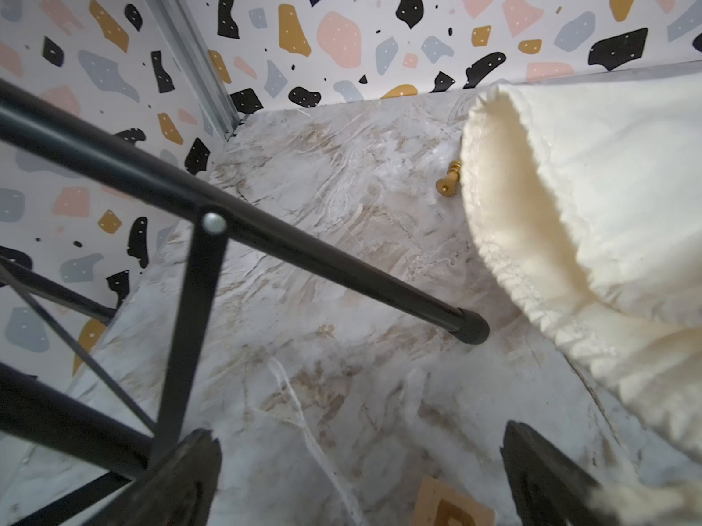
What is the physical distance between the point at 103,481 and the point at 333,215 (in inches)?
8.57

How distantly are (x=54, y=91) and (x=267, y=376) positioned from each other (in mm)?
323

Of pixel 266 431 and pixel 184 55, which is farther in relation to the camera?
pixel 184 55

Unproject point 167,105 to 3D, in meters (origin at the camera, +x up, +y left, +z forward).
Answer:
(0.192, 0.238, 0.401)

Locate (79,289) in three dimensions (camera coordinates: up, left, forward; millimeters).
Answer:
(-25, 268, 300)

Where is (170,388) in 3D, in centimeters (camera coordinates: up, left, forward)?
(-4.0, 6.2, 10.2)

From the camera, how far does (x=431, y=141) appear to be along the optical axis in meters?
0.316

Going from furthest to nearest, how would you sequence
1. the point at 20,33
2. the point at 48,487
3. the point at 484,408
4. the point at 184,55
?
the point at 184,55
the point at 20,33
the point at 48,487
the point at 484,408

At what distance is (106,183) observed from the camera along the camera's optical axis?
0.261ft

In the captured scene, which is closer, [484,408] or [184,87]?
[484,408]

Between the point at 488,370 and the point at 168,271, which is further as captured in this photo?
the point at 168,271

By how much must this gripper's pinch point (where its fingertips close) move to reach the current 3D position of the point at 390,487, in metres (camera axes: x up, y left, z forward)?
(-0.052, -0.016, 0.051)

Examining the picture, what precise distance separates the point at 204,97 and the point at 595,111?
46.8 centimetres

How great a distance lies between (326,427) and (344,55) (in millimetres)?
402

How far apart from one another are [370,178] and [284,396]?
0.666ft

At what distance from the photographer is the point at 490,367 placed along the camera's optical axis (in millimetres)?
167

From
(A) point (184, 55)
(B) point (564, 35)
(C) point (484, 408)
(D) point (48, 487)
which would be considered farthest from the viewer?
(A) point (184, 55)

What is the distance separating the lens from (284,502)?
0.493 feet

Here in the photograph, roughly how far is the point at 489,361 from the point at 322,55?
394mm

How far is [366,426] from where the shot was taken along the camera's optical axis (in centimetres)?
16.3

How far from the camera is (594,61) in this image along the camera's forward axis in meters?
0.349

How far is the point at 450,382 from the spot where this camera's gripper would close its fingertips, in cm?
9.3

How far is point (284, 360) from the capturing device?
198 mm

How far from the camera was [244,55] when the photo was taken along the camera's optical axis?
0.404 meters

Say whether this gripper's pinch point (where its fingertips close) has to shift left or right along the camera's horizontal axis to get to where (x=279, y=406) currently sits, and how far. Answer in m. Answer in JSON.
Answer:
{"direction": "left", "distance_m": 0.047}

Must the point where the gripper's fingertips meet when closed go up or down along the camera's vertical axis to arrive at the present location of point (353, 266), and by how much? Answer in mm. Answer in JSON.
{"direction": "up", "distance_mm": 52}

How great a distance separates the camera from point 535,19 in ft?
1.092
